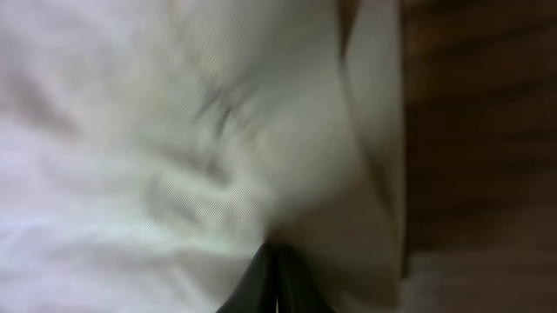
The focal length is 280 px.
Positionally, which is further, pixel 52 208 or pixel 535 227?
pixel 52 208

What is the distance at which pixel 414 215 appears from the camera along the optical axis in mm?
77

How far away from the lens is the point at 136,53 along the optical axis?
0.080m

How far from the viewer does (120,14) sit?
7.8 cm

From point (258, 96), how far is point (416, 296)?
3.05 inches

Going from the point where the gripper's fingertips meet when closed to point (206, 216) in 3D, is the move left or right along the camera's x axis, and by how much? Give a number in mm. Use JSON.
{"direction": "left", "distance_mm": 23}

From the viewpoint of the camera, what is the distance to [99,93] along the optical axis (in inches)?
3.43

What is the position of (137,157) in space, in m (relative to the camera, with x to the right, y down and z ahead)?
(-0.045, 0.001, 0.092)

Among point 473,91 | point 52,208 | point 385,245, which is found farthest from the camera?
point 52,208

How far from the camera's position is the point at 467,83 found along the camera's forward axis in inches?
2.43

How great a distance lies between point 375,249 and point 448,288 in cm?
2.5

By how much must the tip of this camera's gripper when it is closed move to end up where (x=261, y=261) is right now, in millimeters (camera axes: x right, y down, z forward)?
(-4, -6, -18)

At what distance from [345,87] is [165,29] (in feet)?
0.165

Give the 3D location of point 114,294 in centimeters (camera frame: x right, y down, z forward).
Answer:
(-6.7, 5.8, 11.7)

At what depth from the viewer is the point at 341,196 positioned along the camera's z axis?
8.0 centimetres

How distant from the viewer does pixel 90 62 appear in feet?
0.277

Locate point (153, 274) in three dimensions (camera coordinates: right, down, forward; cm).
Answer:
(-4.7, 4.6, 10.8)

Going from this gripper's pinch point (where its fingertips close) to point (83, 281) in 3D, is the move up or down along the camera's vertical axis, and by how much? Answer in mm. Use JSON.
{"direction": "down", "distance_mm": 19}

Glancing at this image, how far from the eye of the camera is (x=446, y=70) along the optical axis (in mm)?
62

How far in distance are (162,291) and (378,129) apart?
0.329ft

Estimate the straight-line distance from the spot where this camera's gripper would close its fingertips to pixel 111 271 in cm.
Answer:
7.0

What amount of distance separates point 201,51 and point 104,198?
0.215ft

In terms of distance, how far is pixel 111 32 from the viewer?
0.080 metres

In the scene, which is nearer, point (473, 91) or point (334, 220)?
point (473, 91)

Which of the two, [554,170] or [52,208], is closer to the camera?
[554,170]

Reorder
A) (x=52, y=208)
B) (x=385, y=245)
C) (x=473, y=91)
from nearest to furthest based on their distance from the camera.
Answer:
(x=473, y=91) < (x=385, y=245) < (x=52, y=208)

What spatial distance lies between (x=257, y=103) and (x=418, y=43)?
4.1 cm
